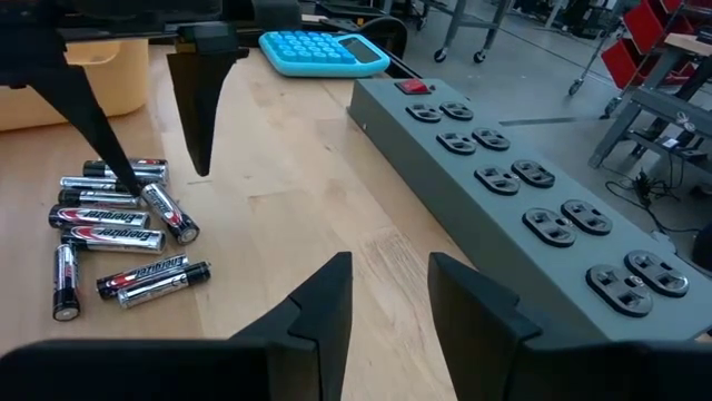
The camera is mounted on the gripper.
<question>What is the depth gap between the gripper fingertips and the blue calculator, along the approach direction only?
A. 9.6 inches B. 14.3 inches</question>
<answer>B</answer>
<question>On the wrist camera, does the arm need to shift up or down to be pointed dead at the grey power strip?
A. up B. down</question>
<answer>B</answer>
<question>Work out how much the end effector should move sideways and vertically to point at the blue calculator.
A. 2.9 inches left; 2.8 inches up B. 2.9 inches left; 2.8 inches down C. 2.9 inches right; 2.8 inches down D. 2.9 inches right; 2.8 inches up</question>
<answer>A</answer>
